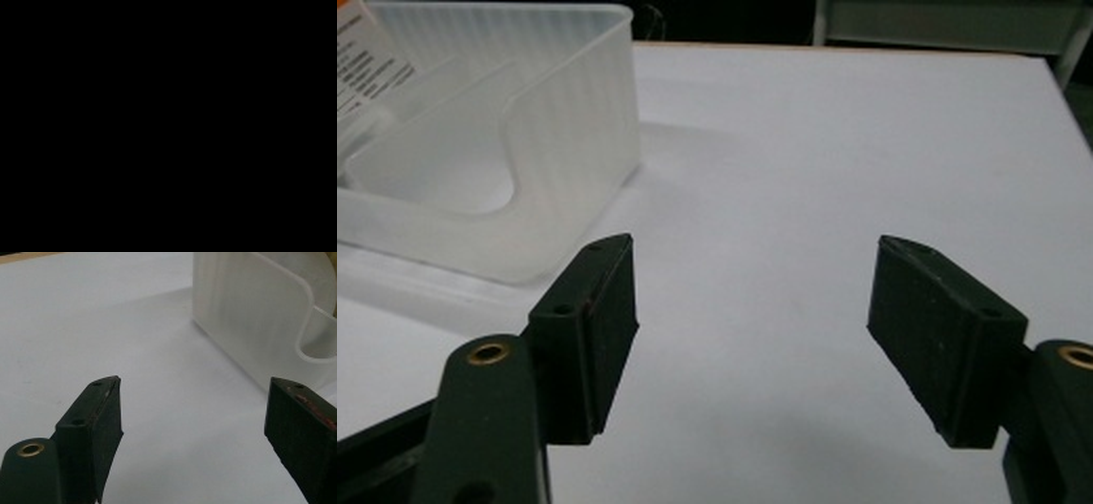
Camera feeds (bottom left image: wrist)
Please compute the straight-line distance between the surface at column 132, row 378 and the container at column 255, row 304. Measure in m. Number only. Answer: 0.105
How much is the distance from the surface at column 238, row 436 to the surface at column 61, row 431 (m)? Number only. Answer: 0.145
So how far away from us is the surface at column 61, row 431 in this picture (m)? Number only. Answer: 0.071
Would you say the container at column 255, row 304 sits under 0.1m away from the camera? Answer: Nope
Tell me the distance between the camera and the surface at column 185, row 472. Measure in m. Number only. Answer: 0.173
